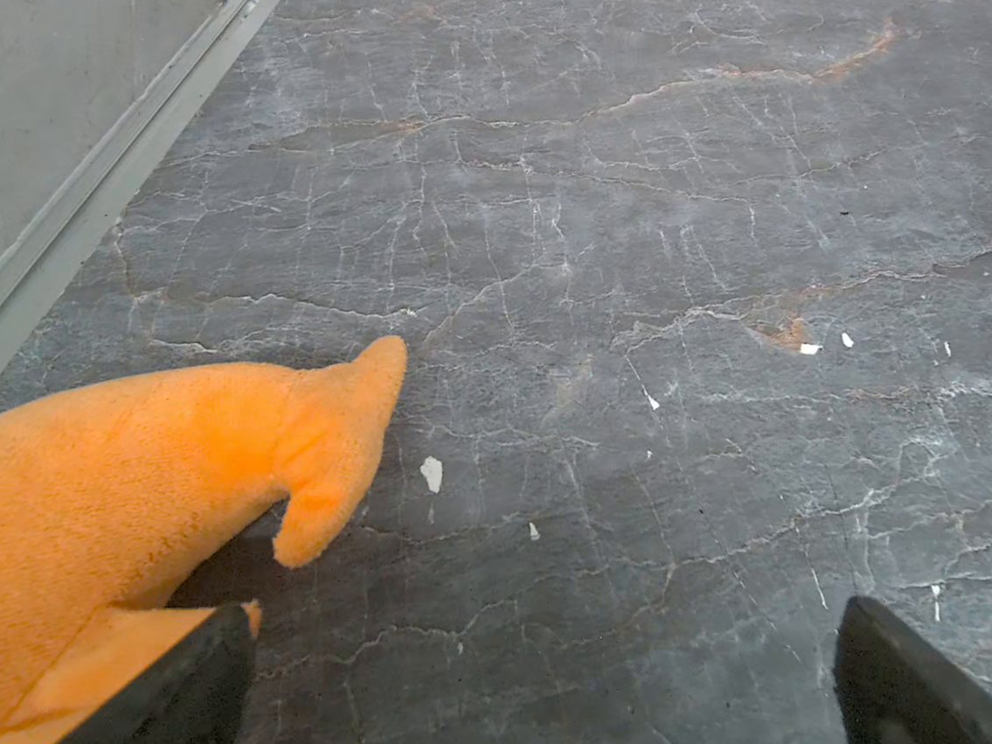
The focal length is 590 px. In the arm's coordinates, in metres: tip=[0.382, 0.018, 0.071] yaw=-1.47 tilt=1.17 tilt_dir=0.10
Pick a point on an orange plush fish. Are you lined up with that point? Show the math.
Orange plush fish: at (26, 502)
Going straight down, the gripper lands at: (544, 707)
Error right in the picture: about -0.102 m
Error up in the picture: about 0.025 m
Picture right, in the arm's axes = (cos(yaw), sin(yaw)) = (cos(-1.47), sin(-1.47)) = (0.101, -0.995)
Picture up, in the arm's axes = (-sin(yaw), cos(yaw)) = (0.995, 0.101)
Move = error right * picture right + error up * picture up = -0.102 * (0.101, -0.995) + 0.025 * (0.995, 0.101) = (0.015, 0.104) m
Goal = tip + move = (0.382, 0.018) + (0.015, 0.104) = (0.397, 0.122) m
Distance to move = sqrt(0.015^2 + 0.104^2) = 0.105 m
Lined up (within 0.02 m)? 0.105 >= 0.02, so no
